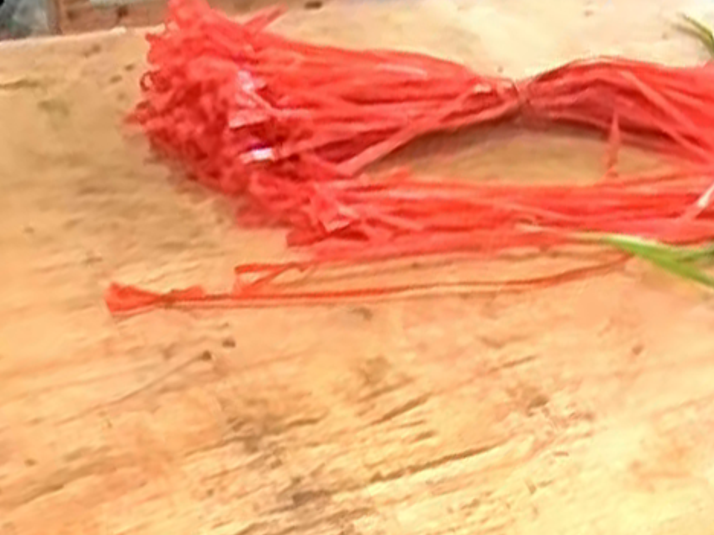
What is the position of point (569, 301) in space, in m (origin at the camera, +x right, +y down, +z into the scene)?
(0.095, 0.015, 0.495)

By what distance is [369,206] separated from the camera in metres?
0.522

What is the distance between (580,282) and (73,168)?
24.6 cm

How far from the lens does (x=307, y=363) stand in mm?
450

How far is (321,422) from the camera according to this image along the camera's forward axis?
42.6 centimetres

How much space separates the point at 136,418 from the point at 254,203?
14.4 centimetres

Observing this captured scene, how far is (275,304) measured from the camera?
0.478 metres

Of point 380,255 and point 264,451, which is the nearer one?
point 264,451

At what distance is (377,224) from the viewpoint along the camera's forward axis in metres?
0.517

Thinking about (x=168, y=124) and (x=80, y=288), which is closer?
(x=80, y=288)

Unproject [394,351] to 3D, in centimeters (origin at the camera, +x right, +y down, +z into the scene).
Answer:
(1.5, 3.5, 45.9)

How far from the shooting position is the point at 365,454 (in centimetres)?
41.1

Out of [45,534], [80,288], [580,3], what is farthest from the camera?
[580,3]

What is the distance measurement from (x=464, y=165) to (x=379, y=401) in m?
0.177

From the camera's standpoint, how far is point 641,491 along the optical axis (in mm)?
409

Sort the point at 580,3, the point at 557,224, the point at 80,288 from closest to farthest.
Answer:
the point at 80,288 → the point at 557,224 → the point at 580,3

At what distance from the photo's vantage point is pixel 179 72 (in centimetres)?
54.5

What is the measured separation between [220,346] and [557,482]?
0.145m

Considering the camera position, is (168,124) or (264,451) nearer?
(264,451)

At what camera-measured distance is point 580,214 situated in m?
0.547

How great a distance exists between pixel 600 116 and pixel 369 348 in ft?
0.765

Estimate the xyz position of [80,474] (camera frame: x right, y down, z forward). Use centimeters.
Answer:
(-9.8, 7.4, 39.7)

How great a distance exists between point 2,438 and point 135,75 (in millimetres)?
265
